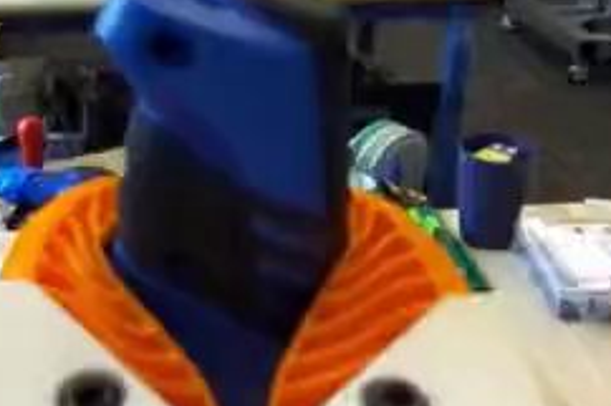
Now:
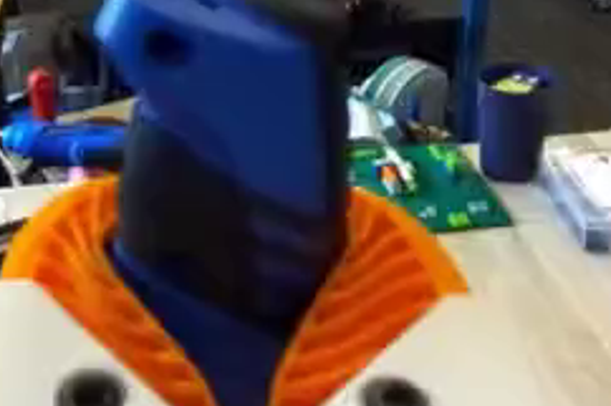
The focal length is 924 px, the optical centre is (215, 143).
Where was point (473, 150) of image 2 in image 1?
[452, 215]
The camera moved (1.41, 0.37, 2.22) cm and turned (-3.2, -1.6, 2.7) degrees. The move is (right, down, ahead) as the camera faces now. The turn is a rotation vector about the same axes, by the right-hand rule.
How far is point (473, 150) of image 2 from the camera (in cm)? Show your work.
Match in image 1: (452, 215)
Lens distortion: small
Corrected for the turn = (452, 215) rotated by (3.2, 1.6, -2.7) degrees = (481, 152)
Disparity in x = 481 - 473 = 8 px, too small to triangulate
Depth by eye ≈ 96.6 cm
